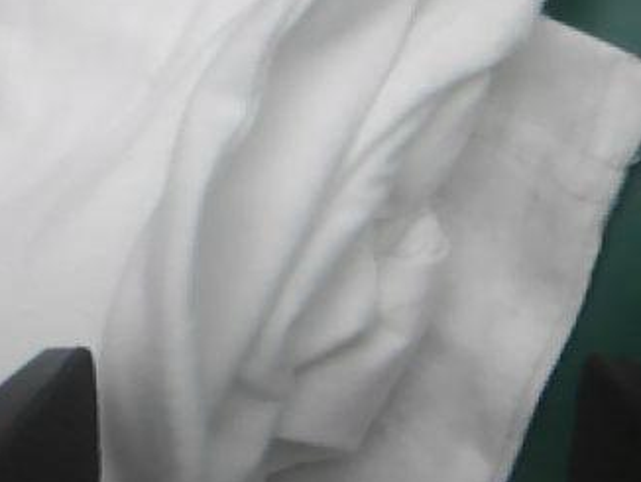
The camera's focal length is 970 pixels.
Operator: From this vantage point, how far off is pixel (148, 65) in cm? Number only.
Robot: 18.8
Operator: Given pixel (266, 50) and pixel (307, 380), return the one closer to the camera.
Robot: pixel (266, 50)
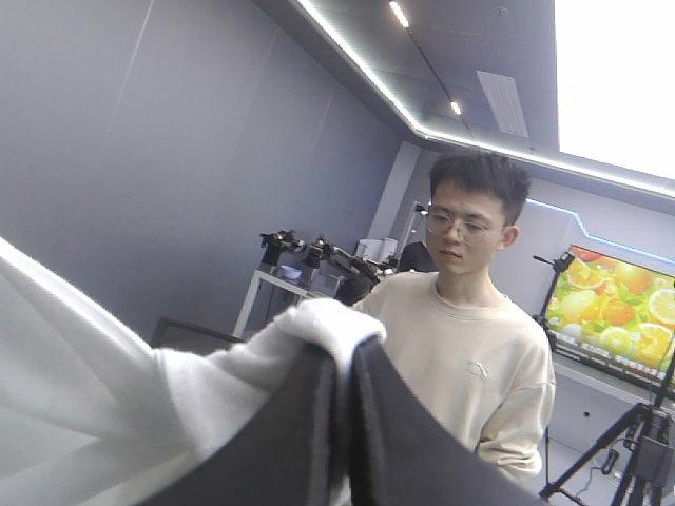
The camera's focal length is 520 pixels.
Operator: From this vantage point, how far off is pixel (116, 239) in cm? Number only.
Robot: 270.9
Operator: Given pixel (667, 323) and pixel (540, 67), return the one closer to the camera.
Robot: pixel (540, 67)
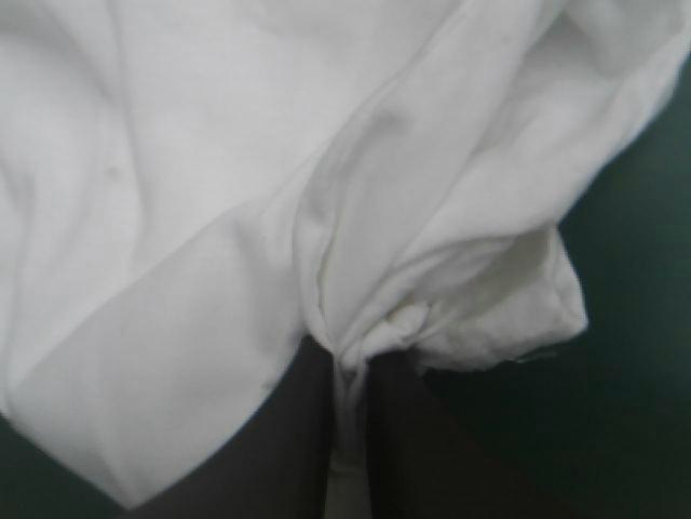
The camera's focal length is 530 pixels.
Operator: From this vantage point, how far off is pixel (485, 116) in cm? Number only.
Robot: 12.3
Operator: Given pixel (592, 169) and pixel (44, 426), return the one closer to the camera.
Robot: pixel (592, 169)
